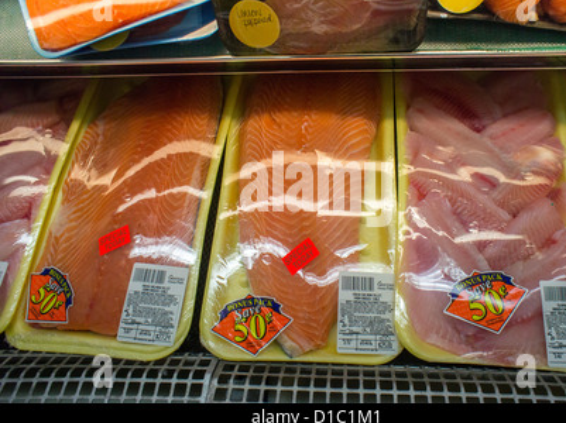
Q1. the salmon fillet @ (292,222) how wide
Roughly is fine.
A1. 5 in.

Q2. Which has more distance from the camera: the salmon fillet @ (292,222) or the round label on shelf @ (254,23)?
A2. The salmon fillet.

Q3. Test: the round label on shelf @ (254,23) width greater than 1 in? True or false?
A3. True.

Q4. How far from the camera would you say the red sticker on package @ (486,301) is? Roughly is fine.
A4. 26 in.

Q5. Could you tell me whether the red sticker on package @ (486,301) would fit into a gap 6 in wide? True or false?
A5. True.

